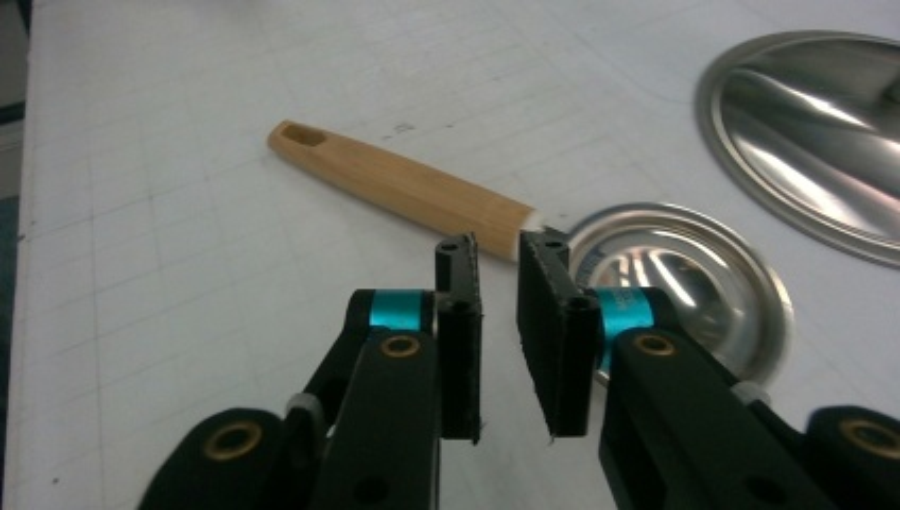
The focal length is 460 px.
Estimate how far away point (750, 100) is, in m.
0.205
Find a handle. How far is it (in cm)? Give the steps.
Pixel: (448, 205)
Opposite edges: (392, 210), (412, 162)
Apparent size = √((412 − 392)² + (210 − 162)²) = 52 px
Actual size ≈ 1.9 cm
Distance from the camera = focal length × actual size / apparent size = 460 × 1.9 / 52 = 16.8 cm
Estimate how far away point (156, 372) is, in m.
0.148
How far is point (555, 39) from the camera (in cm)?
24.4
